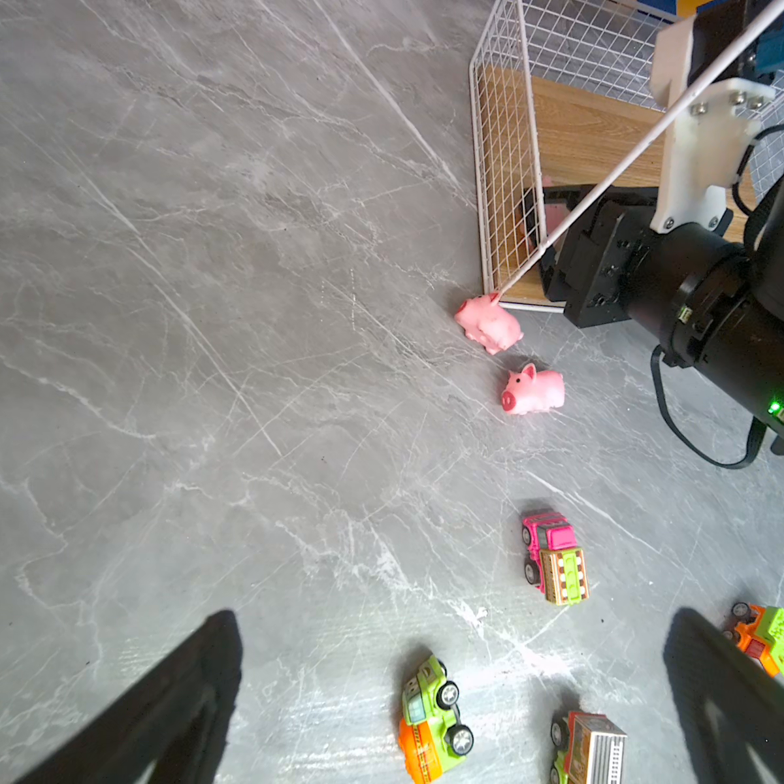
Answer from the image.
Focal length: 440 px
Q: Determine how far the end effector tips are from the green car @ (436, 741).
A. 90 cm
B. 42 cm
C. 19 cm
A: C. 19 cm
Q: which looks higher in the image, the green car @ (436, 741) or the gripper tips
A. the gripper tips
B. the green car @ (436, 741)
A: A. the gripper tips
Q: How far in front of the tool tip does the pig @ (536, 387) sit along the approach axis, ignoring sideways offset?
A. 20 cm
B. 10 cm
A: A. 20 cm
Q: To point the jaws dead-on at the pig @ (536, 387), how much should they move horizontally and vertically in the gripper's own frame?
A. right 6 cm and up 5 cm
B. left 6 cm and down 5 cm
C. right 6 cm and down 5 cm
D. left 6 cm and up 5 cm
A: C. right 6 cm and down 5 cm
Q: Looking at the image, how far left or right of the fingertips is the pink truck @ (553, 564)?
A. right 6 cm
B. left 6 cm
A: A. right 6 cm
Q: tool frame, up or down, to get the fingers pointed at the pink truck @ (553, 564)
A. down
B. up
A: A. down
